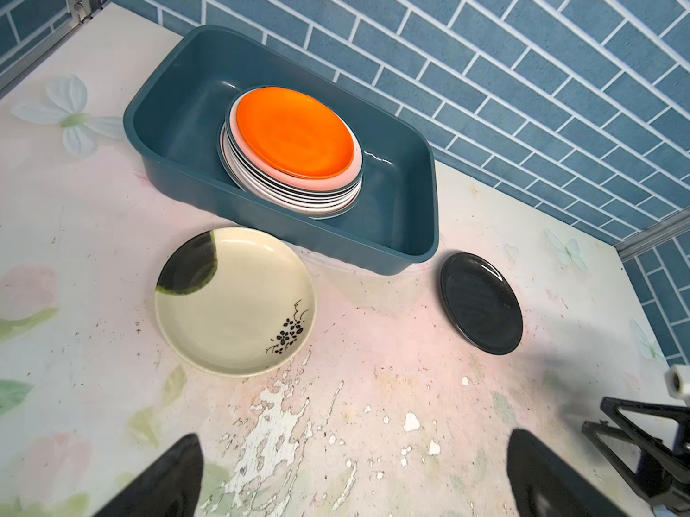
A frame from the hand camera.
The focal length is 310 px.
Checking: how far is the dark teal plastic bin @ 191,73 from the black plate @ 481,305? [mm] Answer in a sentence.
=> I get 492 millimetres.
Quick one: the dark teal plastic bin @ 191,73 or the black plate @ 481,305, which is farther out from the camera? Tell me briefly.
=> The black plate.
Guess the length of the dark teal plastic bin @ 191,73. [mm] Tell me briefly.
=> Best guess, 353 millimetres.
